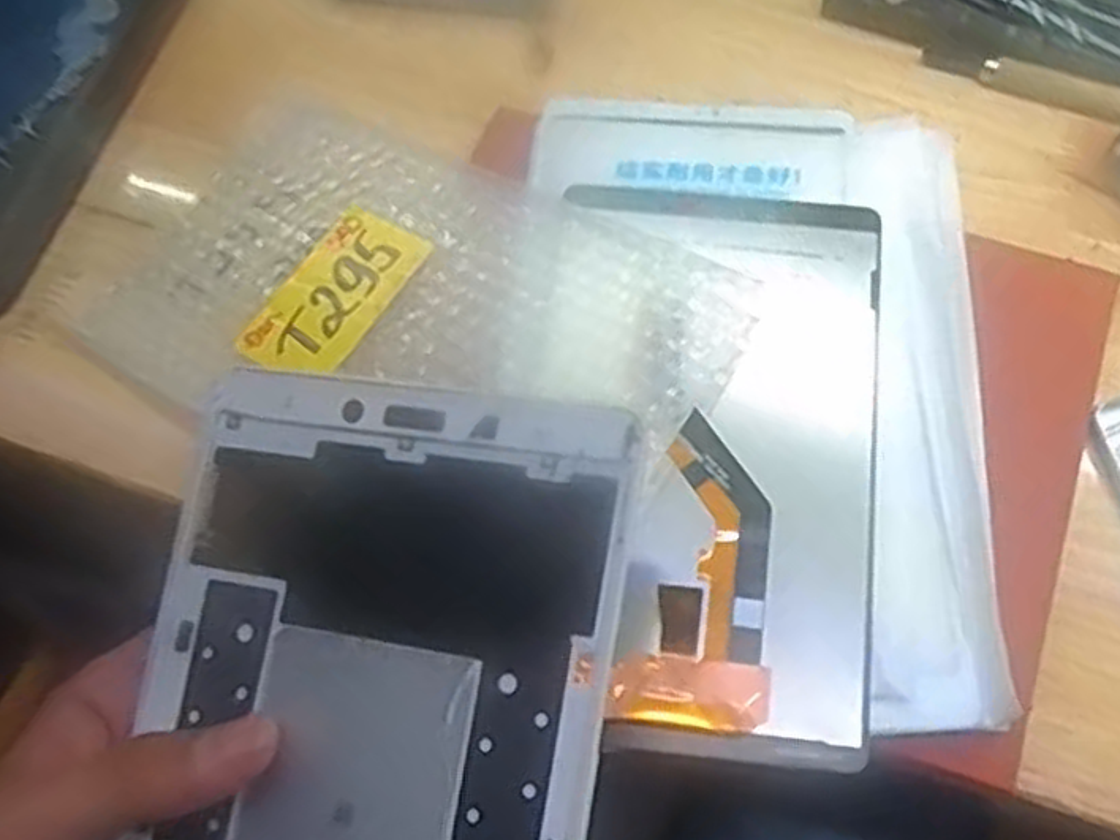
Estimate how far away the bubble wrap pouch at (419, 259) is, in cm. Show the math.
Edge pixels: (164, 233), (682, 427)
Real size ≈ 19.4 cm
Size in the image = √((682 − 164)² + (427 − 233)²) = 553 px
Focal length ≈ 1060 px
Distance = focal length × real size ÷ size in the image = 1060 × 19.4 ÷ 553 = 37.2 cm
